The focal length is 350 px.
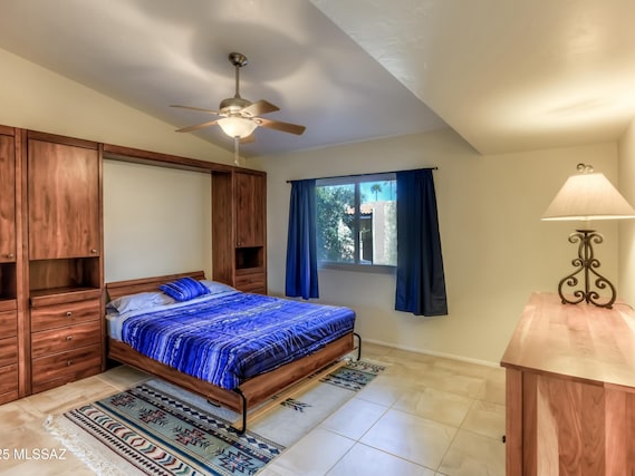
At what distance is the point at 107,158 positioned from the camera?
3854mm

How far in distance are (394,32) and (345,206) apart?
3.25 m

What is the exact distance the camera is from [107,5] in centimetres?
249

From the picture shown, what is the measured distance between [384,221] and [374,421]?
2.37 m

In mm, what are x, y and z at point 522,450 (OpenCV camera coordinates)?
(712, 738, 1176)

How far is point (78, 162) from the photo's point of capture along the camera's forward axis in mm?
3353

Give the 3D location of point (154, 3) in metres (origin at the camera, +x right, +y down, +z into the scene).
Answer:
(-1.12, -1.62, 2.42)

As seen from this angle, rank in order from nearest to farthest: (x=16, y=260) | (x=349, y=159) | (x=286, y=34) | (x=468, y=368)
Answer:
(x=286, y=34)
(x=16, y=260)
(x=468, y=368)
(x=349, y=159)

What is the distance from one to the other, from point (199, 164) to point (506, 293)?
12.7 feet

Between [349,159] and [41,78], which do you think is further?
[349,159]

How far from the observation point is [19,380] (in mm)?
2996

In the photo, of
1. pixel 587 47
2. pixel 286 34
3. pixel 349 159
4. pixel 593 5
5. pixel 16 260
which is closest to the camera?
pixel 593 5

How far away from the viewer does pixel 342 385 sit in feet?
10.6

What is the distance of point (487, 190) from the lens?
3584 mm

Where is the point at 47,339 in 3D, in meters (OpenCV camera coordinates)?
(-2.42, 0.91, 3.16)

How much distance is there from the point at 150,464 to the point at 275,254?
11.1ft

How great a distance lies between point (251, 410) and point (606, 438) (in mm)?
2304

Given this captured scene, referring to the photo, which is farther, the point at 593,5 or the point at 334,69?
the point at 334,69

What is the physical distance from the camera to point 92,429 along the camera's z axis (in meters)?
2.51

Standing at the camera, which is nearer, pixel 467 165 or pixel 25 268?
pixel 25 268

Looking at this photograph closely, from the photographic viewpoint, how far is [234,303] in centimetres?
399

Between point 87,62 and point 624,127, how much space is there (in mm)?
4542

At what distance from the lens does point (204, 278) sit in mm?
4929
